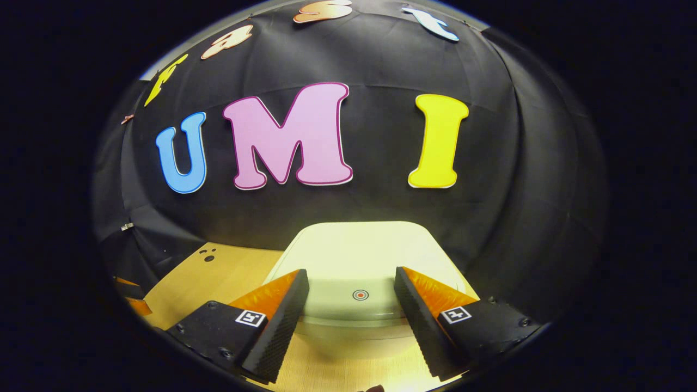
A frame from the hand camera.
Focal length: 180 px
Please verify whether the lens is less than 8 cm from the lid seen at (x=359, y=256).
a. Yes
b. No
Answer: b
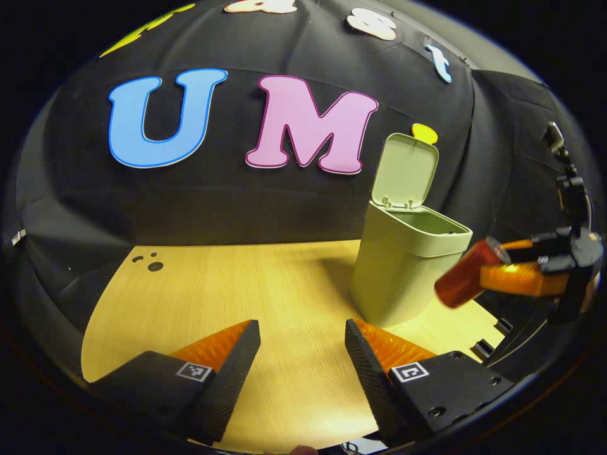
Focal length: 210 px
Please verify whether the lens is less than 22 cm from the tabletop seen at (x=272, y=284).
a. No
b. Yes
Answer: a
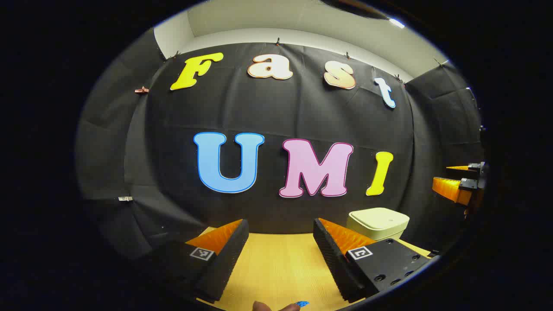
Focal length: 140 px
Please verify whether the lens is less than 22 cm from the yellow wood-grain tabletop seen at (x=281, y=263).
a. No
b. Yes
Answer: a
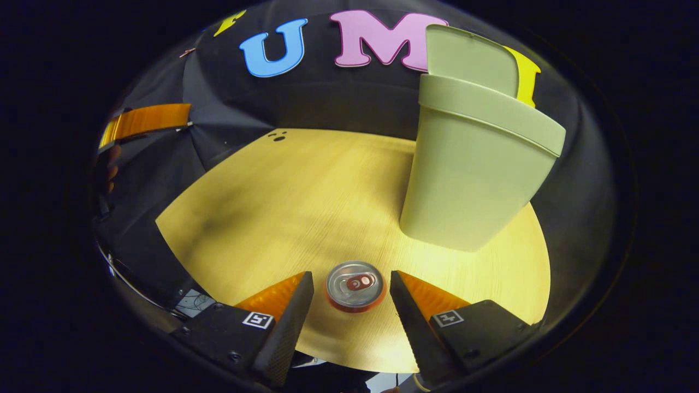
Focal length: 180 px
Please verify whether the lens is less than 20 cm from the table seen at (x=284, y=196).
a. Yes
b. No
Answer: b
